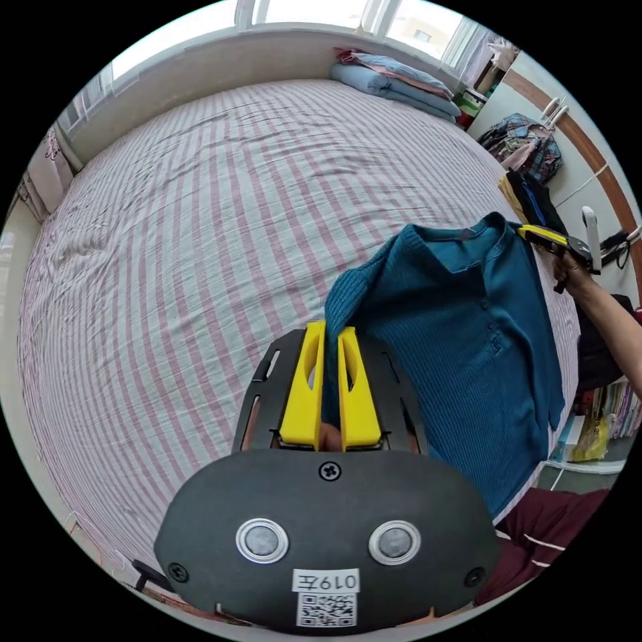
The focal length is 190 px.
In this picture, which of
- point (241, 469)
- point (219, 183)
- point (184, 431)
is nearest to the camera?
point (241, 469)

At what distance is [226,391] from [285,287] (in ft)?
0.606

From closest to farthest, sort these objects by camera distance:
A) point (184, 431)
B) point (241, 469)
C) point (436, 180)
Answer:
point (241, 469)
point (184, 431)
point (436, 180)

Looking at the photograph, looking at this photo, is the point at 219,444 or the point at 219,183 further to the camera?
the point at 219,183

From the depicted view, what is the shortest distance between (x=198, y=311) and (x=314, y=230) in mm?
241

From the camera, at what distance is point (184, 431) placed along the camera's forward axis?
22.8 cm

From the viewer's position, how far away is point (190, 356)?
24.9 centimetres

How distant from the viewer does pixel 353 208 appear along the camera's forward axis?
0.330 metres

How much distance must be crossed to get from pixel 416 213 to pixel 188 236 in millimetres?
477

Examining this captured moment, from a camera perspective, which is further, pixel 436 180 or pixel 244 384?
pixel 436 180

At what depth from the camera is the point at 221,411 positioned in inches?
9.64

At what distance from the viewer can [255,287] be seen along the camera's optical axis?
281 millimetres

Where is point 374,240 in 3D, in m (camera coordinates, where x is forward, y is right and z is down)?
(0.323, 0.095, -0.160)

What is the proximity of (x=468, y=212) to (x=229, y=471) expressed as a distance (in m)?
0.684

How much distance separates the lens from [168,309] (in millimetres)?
252

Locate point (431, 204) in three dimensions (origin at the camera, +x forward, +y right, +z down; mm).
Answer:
(366, 270, -305)

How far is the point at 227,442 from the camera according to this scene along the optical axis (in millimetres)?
238

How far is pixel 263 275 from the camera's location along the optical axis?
287 mm

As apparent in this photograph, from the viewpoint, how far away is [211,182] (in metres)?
0.302

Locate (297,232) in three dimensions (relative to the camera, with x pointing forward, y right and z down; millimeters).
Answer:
(308, -45, -167)

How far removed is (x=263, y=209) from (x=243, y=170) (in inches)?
6.03

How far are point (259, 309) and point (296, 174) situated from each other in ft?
1.022
